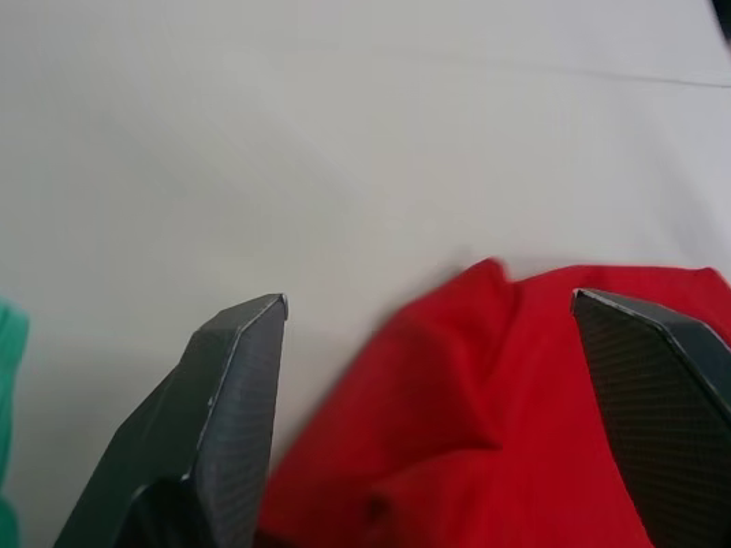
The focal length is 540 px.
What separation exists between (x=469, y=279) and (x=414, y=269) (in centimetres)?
2.0

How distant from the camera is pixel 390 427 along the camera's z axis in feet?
0.458

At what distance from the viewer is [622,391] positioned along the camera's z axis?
8.3 centimetres

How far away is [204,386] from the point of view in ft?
0.218

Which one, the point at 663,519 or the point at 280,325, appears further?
the point at 280,325

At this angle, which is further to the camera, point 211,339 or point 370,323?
point 370,323

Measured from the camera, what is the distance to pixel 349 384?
140 mm

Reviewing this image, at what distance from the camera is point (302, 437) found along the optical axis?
127 mm

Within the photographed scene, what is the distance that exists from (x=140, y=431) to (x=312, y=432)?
7.0 cm

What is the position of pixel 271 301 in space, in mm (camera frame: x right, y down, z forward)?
(-17, 5, 100)

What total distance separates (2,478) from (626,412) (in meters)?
0.098

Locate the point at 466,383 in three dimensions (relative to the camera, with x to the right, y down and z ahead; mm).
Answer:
(29, 31, 152)

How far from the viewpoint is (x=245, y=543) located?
2.72 inches

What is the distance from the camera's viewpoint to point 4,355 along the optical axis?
9.0 centimetres

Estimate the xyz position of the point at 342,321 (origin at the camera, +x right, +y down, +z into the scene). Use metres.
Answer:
(-0.006, 0.013, 0.145)

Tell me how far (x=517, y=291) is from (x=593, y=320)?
9.4 cm

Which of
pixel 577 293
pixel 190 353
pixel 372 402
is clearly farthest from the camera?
pixel 372 402

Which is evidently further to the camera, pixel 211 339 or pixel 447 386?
pixel 447 386

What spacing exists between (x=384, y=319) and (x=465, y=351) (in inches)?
1.06

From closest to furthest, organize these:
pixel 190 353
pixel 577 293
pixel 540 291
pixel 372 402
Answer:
pixel 190 353
pixel 577 293
pixel 372 402
pixel 540 291

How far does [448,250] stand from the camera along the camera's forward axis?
176 millimetres

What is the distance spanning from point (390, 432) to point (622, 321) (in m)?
0.073

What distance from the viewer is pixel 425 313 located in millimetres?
159
